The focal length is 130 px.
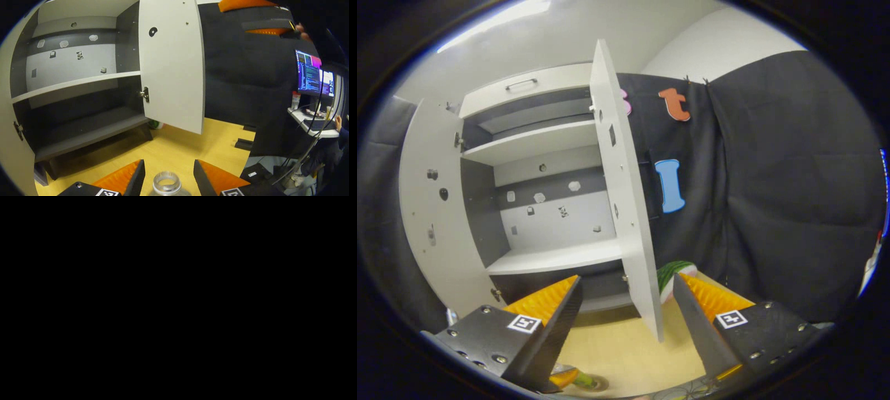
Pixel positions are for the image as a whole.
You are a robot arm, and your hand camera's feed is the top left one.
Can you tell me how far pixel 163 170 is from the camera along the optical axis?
0.340 m

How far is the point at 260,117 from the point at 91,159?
1.408 metres

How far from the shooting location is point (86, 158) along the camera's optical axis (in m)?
0.365

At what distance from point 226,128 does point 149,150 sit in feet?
1.312

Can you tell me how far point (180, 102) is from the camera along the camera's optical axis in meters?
0.333

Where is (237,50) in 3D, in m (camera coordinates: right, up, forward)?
(0.609, 0.543, 1.031)

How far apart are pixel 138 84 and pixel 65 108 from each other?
0.372 m

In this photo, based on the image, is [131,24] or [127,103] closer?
[131,24]

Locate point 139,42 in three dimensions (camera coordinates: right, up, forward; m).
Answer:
(-0.118, 0.226, 0.393)

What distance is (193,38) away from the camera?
0.264 meters

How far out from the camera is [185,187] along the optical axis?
266 millimetres

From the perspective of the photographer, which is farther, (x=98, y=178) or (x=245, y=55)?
(x=245, y=55)

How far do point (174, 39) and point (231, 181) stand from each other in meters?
0.344

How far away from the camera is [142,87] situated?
0.436 m

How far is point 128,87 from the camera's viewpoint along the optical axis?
0.504 m

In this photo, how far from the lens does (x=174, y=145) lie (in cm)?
47.6

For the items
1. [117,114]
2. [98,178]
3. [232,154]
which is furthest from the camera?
[117,114]
